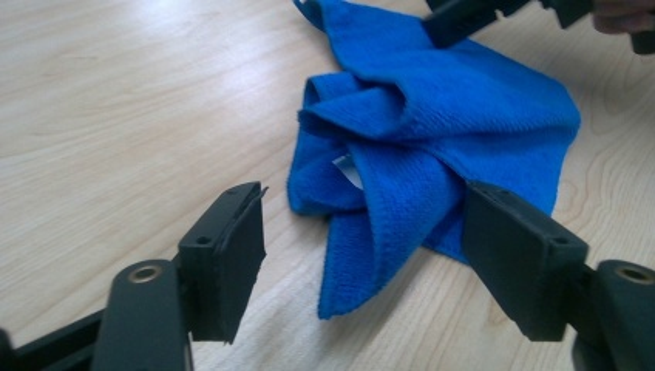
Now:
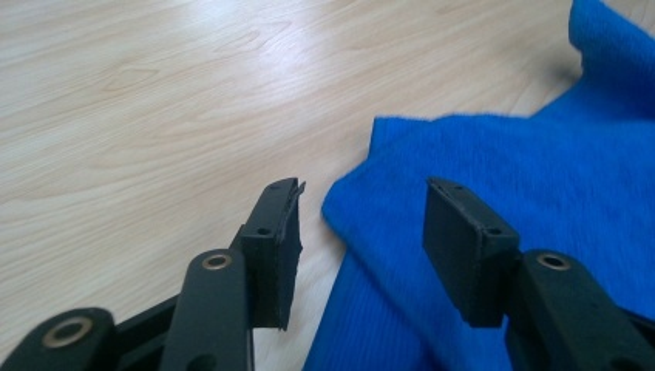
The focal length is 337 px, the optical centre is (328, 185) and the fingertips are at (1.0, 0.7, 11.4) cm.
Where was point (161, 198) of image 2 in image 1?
[99, 153]
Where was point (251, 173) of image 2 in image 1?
[182, 129]
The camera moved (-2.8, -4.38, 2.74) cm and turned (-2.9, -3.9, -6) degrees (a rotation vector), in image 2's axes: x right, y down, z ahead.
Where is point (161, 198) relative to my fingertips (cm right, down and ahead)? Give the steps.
Same point in image 1: (99, 153)
Lens distortion: small
Without the rotation = (99, 153) rotated by (2.9, 3.9, 6) degrees = (135, 116)
Disparity in y = 116 - 198 = -82 px
Pixels from centre = 116 - 185 = -69 px
Depth = (focal length · move down - pixels from centre · move ahead) / disparity = (337 · (-4.38) - (-69) · 2.74) / (-82) = (-1476.06 - (-189.06)) / (-82) = -1287 / (-82) = 15.7 cm
Right of the camera = (x - centre x) · depth / focal length = (161 - 328) · 15.7 / 337 = -7.8 cm
Down from the camera = (y - centre y) · depth / focal length = (198 - 185) · 15.7 / 337 = 0.6 cm
From the fingertips = (right, down, depth) - fingertips = (-7.8, 0.6, 15.7) - (1.0, 0.7, 11.4) = (-8.8, -0.1, 4.3) cm
Would the fingertips close on that exact spot? no
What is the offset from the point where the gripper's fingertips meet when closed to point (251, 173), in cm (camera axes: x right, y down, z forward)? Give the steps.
Same point in image 1: (182, 129)
Lens distortion: small
Without the rotation = (182, 129) rotated by (2.9, 3.9, 6) degrees = (214, 99)
Disparity in y = 99 - 173 = -74 px
Pixels from centre = 99 - 185 = -86 px
Depth = (focal length · move down - pixels from centre · move ahead) / disparity = (337 · (-4.38) - (-86) · 2.74) / (-74) = (-1476.06 - (-235.64)) / (-74) = -1240.42 / (-74) = 16.8 cm
Right of the camera = (x - centre x) · depth / focal length = (251 - 328) · 16.8 / 337 = -3.8 cm
Down from the camera = (y - centre y) · depth / focal length = (173 - 185) · 16.8 / 337 = -0.6 cm
From the fingertips = (right, down, depth) - fingertips = (-3.8, -0.6, 16.8) - (1.0, 0.7, 11.4) = (-4.8, -1.3, 5.4) cm
Would the fingertips close on that exact spot? no
